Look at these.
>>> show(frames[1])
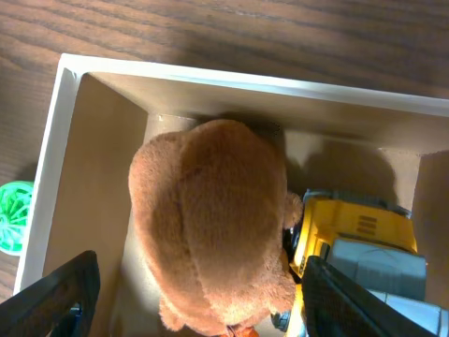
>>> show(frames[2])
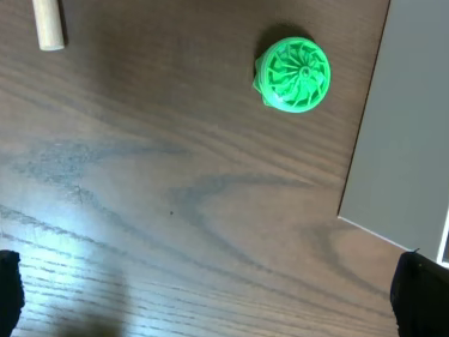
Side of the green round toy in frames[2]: right.
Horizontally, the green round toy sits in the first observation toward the left.
